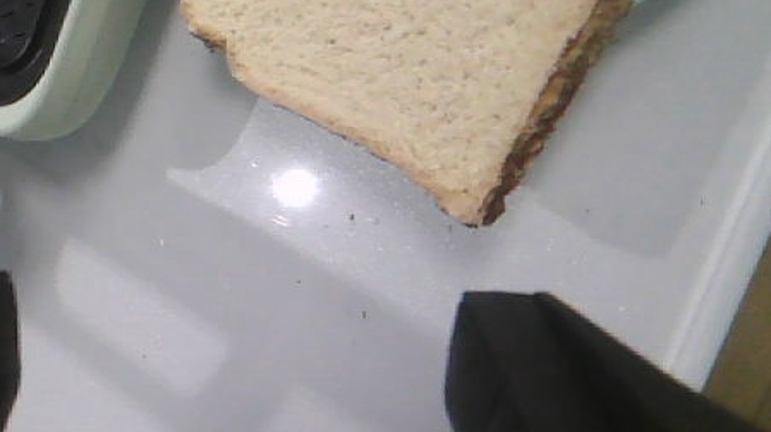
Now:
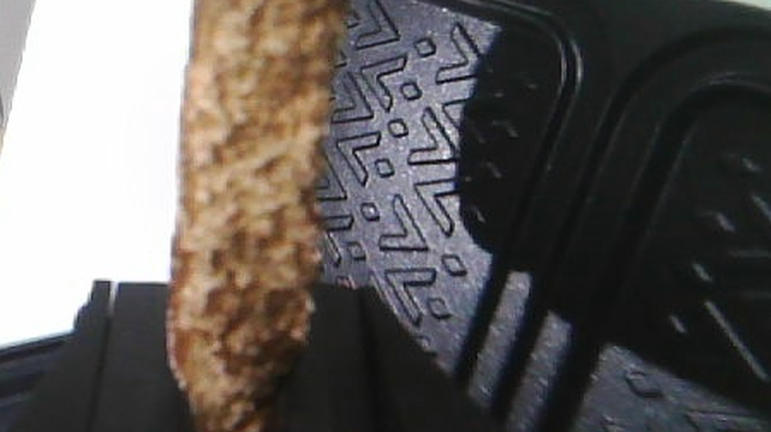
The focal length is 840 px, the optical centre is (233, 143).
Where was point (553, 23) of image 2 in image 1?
out of view
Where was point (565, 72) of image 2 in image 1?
out of view
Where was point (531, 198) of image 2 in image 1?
out of view
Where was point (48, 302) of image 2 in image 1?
out of view
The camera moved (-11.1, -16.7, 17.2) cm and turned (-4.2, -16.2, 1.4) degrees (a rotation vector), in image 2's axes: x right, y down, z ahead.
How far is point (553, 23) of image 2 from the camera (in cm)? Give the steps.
In image 1: out of view, so can't triangulate
Depth ≈ 20.0 cm
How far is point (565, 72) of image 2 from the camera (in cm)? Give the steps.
In image 1: out of view, so can't triangulate
Depth ≈ 19.8 cm
